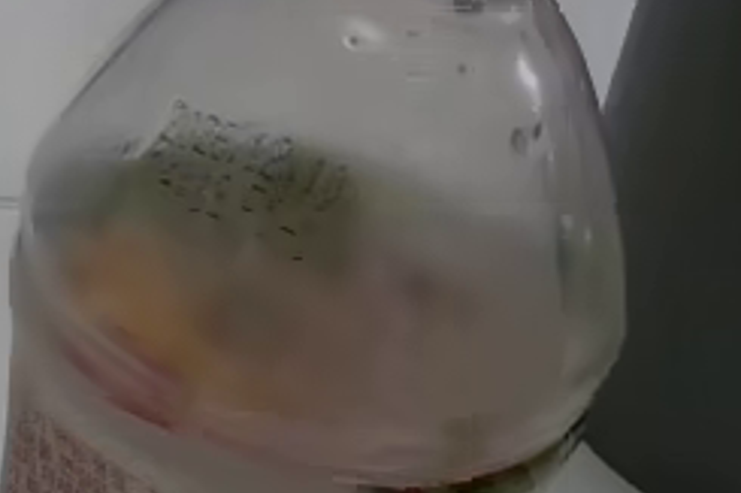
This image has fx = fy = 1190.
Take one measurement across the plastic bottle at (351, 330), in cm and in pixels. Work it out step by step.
Real span ≈ 6.1 cm
Edge pixels: (13, 277), (605, 370)
Span in pixels = √((605 − 13)² + (370 − 277)²) = 599 px
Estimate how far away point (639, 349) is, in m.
0.335
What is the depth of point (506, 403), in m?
0.114
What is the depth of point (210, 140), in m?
0.106
